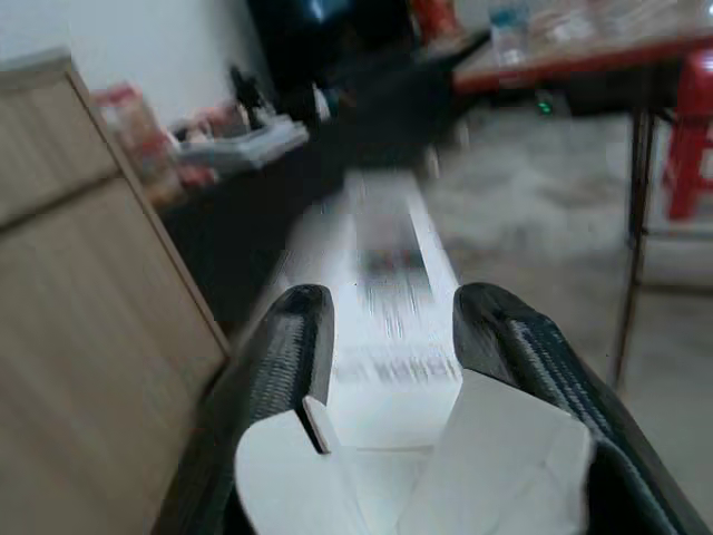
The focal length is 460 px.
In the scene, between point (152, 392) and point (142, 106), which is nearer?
point (152, 392)

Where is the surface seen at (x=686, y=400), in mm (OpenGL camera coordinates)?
(610, -254, -844)

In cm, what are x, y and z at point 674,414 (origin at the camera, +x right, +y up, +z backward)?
(57.7, -27.4, -82.9)

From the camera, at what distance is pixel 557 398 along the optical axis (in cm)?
6.6

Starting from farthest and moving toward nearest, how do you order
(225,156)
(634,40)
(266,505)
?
(225,156) → (634,40) → (266,505)

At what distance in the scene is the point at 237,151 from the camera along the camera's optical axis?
1039mm

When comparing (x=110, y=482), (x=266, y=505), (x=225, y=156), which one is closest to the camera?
(x=266, y=505)

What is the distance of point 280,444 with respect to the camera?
0.223ft

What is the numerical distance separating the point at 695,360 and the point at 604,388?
107.1cm

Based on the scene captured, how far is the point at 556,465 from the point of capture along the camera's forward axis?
64mm

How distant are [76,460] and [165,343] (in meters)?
0.228

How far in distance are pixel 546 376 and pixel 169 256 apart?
87.1 cm

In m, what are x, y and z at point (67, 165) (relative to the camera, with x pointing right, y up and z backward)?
(-0.439, 0.149, -0.675)

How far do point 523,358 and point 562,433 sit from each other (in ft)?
0.038

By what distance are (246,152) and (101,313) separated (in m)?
0.495

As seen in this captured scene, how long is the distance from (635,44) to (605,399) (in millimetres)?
594

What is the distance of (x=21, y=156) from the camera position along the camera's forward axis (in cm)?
62.0

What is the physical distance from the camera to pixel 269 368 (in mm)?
71

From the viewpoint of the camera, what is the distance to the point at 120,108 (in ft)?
3.382

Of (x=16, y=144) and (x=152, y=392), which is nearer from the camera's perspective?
(x=16, y=144)

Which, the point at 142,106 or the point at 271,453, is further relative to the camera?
the point at 142,106

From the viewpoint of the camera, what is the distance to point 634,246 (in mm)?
1033

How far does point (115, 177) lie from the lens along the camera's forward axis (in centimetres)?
77.0
